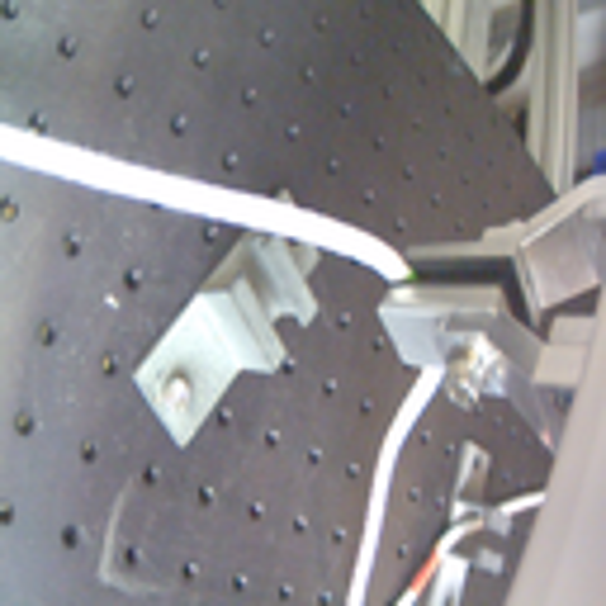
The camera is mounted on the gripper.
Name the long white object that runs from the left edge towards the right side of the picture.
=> a white cable
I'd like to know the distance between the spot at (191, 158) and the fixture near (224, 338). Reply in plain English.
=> That's roughly 5.5 cm.
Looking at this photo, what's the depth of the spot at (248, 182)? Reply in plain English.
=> About 20.6 cm.
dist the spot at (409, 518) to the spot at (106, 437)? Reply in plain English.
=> Roughly 16.8 cm.
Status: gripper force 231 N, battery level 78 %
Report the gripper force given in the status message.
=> 231 N
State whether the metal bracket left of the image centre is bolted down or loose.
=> bolted down
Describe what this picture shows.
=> A dark metal board with a grid of holes holds silvery metal brackets, with white cables running across it and grey metal parts on the right.
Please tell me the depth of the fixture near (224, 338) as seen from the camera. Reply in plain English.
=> 19.4 cm from the camera.
